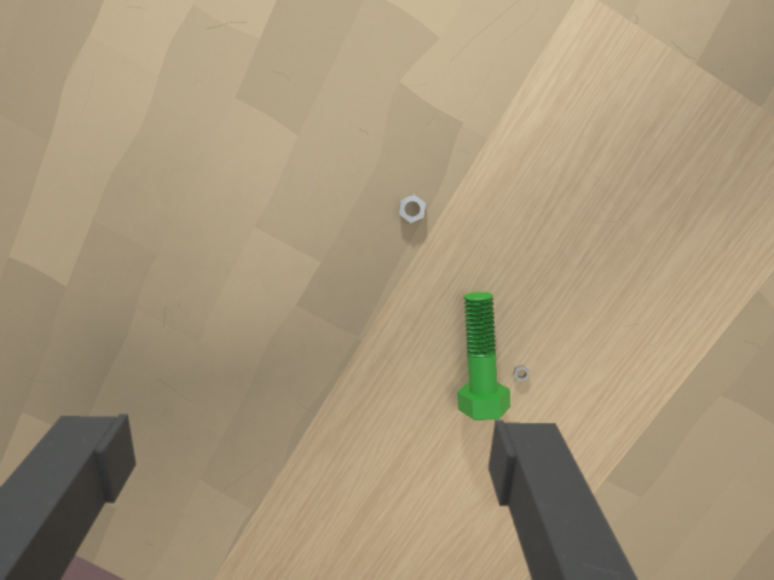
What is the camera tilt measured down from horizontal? 77 degrees.
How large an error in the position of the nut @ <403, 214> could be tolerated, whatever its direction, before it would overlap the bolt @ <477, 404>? 6 cm.
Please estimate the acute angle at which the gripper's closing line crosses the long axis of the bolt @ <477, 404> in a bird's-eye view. 83 degrees.
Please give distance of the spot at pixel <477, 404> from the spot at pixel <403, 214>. 13 cm.
